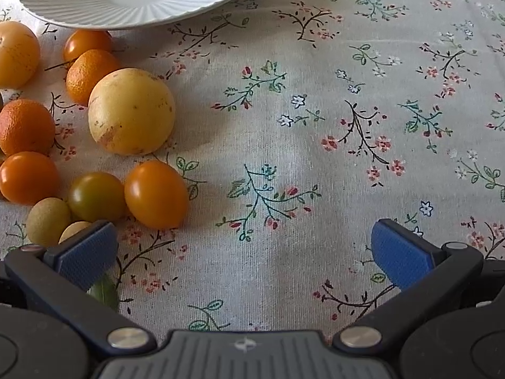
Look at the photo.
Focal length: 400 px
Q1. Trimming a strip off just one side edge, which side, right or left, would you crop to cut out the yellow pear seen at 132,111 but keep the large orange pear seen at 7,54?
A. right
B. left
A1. A

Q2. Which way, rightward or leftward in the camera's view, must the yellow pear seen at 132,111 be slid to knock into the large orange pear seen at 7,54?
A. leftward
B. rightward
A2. A

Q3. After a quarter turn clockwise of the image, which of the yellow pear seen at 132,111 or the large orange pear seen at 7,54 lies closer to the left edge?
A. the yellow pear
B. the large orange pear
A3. A

